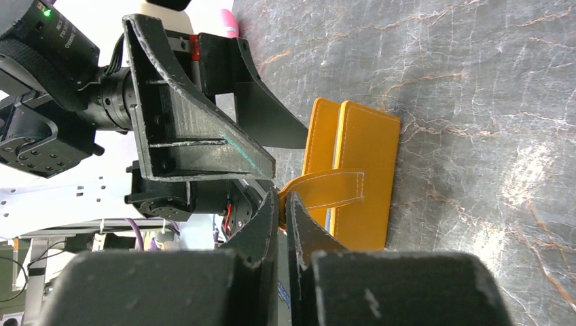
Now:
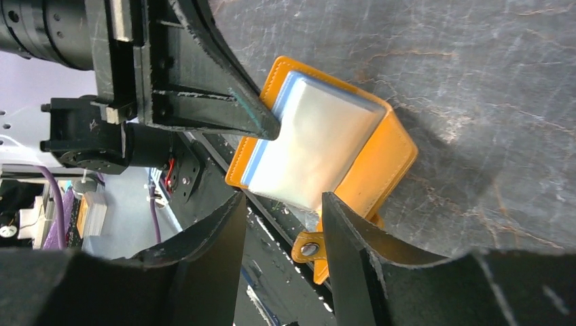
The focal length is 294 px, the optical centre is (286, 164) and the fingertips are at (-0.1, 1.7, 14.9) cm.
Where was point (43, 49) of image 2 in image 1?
[125, 121]
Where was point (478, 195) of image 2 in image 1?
[511, 210]
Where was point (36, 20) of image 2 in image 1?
[119, 103]
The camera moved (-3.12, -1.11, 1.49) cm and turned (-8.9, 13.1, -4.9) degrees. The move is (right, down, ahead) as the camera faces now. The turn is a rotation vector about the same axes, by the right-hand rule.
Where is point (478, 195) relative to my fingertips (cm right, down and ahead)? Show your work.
Same point in image 1: (511, 210)
Lens distortion: small
Without the rotation = (511, 210) rotated by (8.9, -13.1, 4.9) degrees = (414, 175)
Shift in x = 414 - 478 = -64 px
Pixels from centre = 414 - 286 = 128 px
Depth = (focal length · move right - pixels from centre · move ahead) / shift = (294 · (-3.12) - 128 · 1.49) / (-64) = (-917.28 - 190.72) / (-64) = -1108 / (-64) = 17.3 cm
Right of the camera = (x - centre x) · depth / focal length = (478 - 286) · 17.3 / 294 = 11.3 cm
Down from the camera = (y - centre y) · depth / focal length = (195 - 164) · 17.3 / 294 = 1.8 cm
From the fingertips = (right, down, depth) - fingertips = (11.3, 1.8, 17.3) - (-0.1, 1.7, 14.9) = (11.4, 0.1, 2.4) cm
Between the fingers? no
